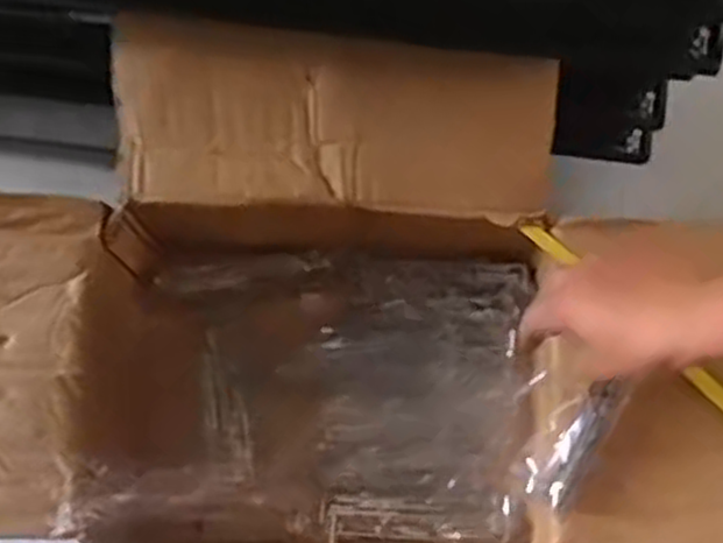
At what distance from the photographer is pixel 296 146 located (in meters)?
0.713

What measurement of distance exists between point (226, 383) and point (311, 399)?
7.8 centimetres

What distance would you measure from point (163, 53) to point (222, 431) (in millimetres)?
316

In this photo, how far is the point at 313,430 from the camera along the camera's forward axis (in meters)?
0.778

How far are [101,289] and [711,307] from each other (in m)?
0.479

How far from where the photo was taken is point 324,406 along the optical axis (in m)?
0.787

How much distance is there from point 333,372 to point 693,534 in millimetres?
344

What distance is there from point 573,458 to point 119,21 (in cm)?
47.1

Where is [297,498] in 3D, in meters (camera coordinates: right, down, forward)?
(-0.056, 0.203, 0.751)

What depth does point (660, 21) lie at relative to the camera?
0.587 m

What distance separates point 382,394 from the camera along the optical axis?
0.789 metres

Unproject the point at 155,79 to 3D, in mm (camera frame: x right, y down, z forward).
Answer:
(-158, -144, 709)

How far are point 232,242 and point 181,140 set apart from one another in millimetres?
117

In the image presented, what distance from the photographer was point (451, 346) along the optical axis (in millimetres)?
787

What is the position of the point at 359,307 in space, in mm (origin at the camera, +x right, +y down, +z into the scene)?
(-1, 36, 805)

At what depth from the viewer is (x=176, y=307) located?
800mm

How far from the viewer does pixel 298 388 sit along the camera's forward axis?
789 mm

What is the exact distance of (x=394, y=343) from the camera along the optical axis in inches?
31.42
